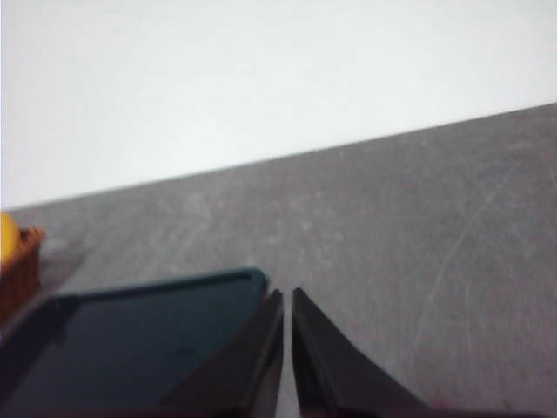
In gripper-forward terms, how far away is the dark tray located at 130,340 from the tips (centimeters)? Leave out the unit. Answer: 19.0
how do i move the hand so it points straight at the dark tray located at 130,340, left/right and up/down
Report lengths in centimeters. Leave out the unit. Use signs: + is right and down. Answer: (-14.2, 17.3)
